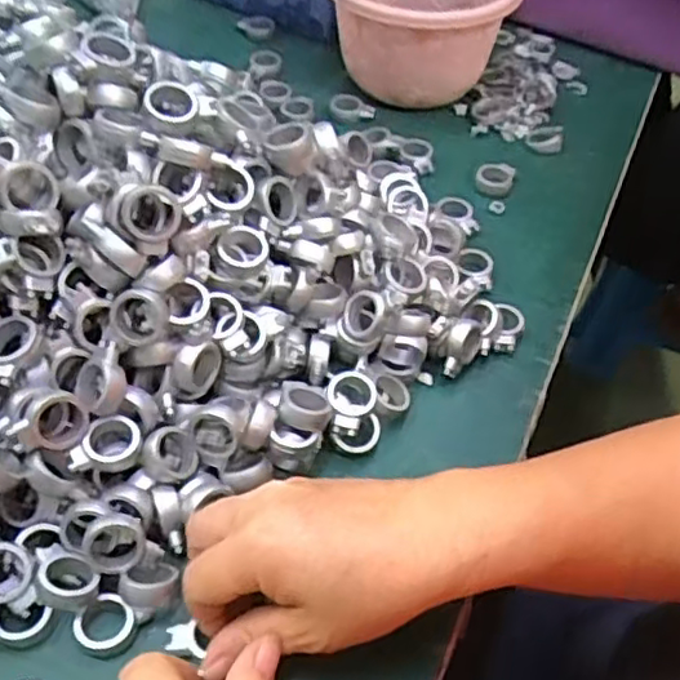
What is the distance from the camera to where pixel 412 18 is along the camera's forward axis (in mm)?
552

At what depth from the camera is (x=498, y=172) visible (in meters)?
0.570

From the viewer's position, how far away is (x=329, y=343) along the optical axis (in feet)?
1.410

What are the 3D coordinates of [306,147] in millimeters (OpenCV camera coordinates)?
(-17, -99, 419)

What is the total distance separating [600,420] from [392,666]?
1098 millimetres

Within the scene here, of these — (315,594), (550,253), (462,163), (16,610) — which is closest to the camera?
(315,594)

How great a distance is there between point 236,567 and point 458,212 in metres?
0.328

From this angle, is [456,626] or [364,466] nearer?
[456,626]

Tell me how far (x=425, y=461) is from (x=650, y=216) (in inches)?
29.16

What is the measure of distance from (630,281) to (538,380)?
69.2cm

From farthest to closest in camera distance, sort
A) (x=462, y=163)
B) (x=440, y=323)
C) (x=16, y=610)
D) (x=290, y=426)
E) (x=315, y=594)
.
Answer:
(x=462, y=163) → (x=440, y=323) → (x=290, y=426) → (x=16, y=610) → (x=315, y=594)

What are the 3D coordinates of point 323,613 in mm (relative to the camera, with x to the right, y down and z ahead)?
(-6, 104, 286)

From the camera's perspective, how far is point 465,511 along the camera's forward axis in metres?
0.302

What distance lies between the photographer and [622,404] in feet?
4.427

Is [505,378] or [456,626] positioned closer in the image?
[456,626]

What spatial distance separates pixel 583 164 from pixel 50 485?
444 mm

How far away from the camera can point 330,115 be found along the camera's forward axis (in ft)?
2.063

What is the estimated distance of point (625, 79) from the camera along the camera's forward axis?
67.0 centimetres

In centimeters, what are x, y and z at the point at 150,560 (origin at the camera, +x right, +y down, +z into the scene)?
(-8.5, 9.9, 34.2)

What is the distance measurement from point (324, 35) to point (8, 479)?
51.2cm

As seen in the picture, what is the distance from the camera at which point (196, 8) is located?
2.446 ft

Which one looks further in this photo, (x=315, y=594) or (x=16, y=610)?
(x=16, y=610)

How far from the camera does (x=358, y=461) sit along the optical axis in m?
0.403
